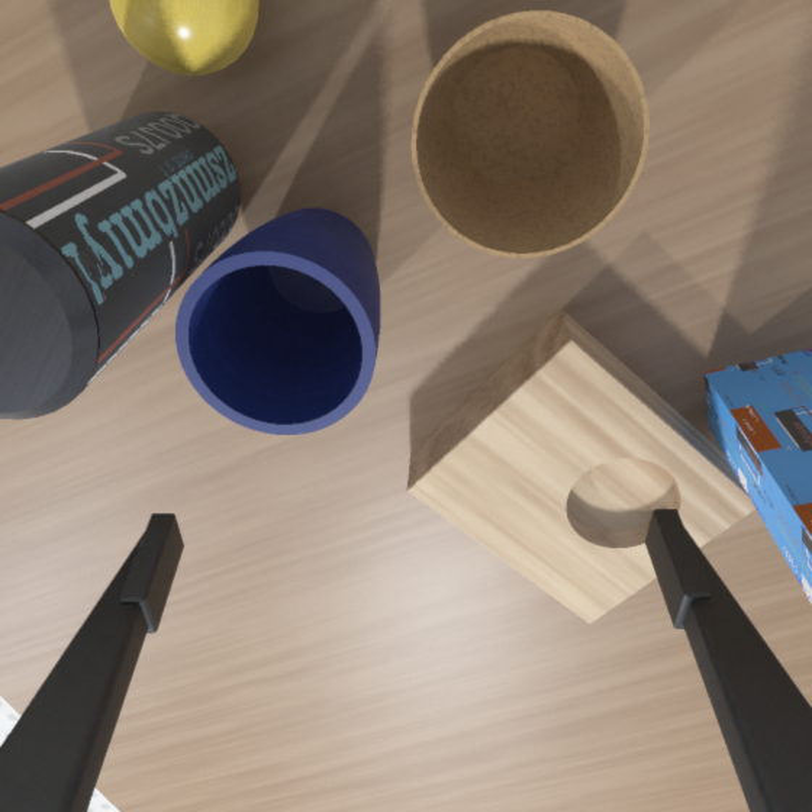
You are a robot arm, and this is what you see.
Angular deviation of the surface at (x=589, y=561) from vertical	90 degrees
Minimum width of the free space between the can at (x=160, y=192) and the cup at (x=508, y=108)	3 in
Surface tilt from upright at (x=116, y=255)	0 degrees
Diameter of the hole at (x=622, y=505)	2 in
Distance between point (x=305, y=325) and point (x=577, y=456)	5 in
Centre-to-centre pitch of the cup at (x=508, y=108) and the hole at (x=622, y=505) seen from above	6 in
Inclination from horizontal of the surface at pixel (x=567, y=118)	0 degrees
